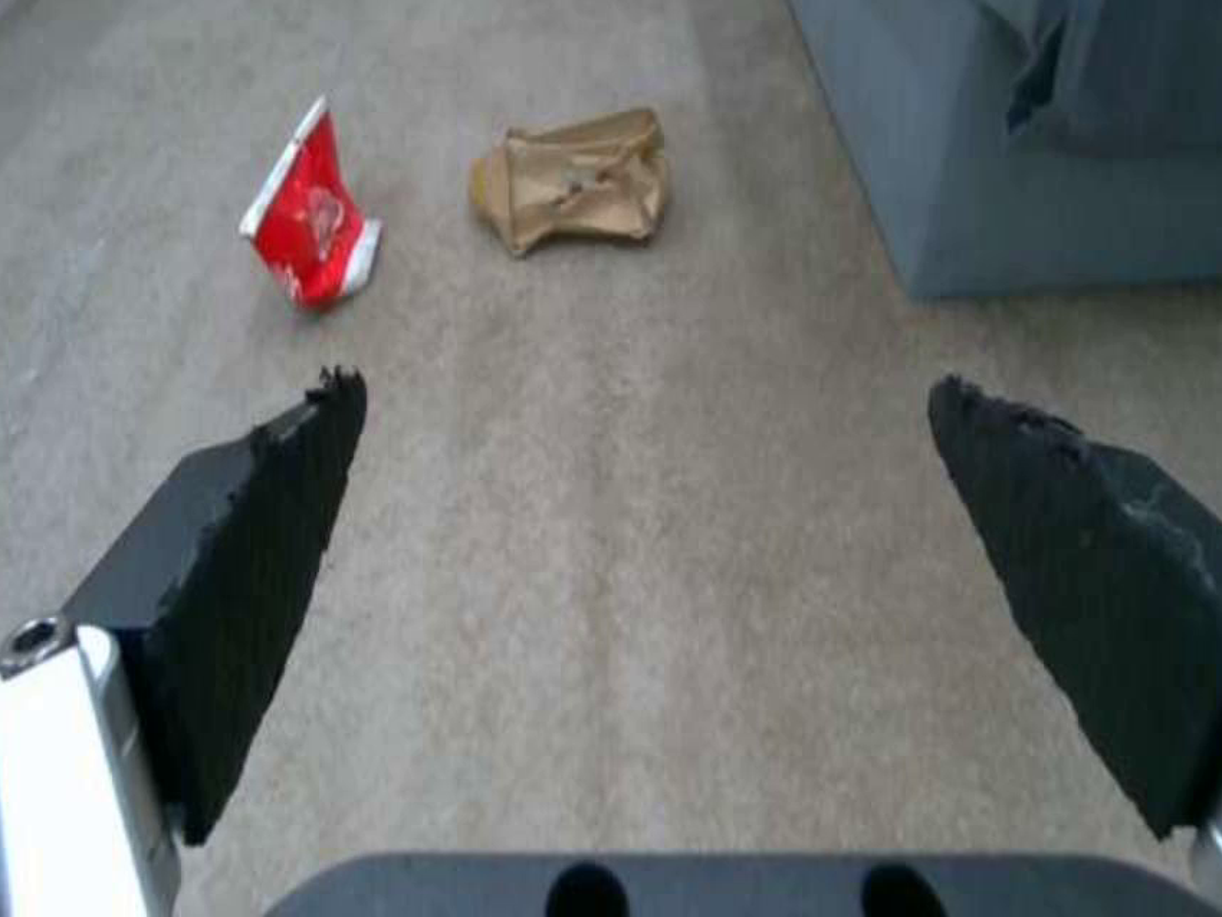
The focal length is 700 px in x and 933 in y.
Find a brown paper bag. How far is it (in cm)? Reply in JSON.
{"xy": [588, 178], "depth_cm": 60.1}
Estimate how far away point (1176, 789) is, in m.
0.08
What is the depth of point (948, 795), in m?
0.35
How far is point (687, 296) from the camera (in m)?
0.57
